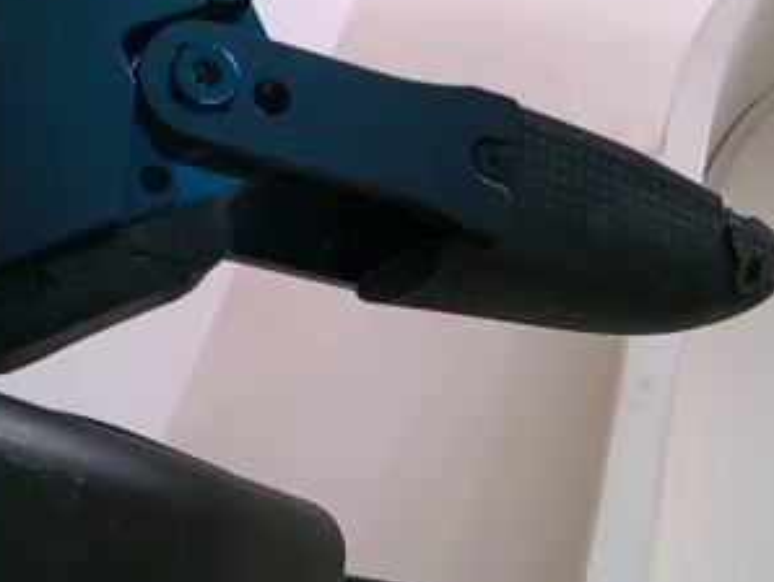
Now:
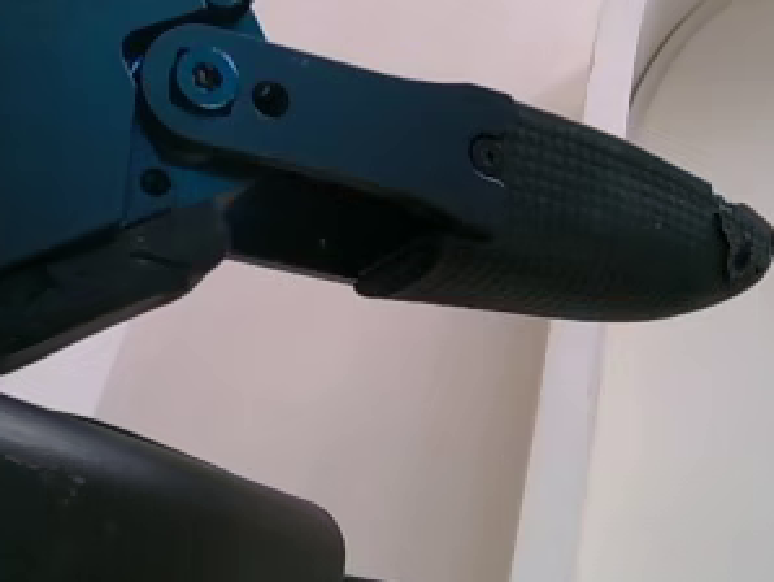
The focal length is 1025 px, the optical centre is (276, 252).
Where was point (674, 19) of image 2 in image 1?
[749, 100]
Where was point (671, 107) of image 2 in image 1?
[743, 181]
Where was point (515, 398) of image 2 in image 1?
[575, 485]
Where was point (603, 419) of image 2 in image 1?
[668, 512]
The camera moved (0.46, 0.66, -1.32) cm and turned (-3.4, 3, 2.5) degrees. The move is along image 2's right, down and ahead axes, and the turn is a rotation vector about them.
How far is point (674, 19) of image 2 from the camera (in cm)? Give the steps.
In image 1: (749, 100)
Lens distortion: small
Corrected for the turn = (749, 100) rotated by (3.4, -3, -2.5) degrees = (682, 22)
Parallax in x = 682 - 674 = 8 px, too small to triangulate
Depth by eye: about 103.7 cm
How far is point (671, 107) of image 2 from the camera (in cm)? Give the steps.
In image 1: (743, 181)
Lens distortion: small
Corrected for the turn = (743, 181) rotated by (3.4, -3, -2.5) degrees = (678, 103)
Parallax in x = 678 - 671 = 7 px, too small to triangulate
Depth by eye: about 102.6 cm
